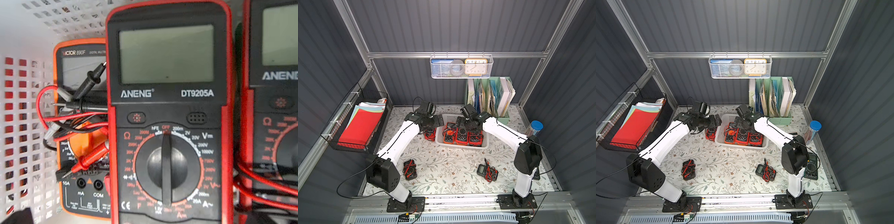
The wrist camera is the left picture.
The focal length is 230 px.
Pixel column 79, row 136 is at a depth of 23.3 cm.
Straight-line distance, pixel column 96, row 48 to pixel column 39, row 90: 8.1 cm.
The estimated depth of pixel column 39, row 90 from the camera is 24.6 cm.
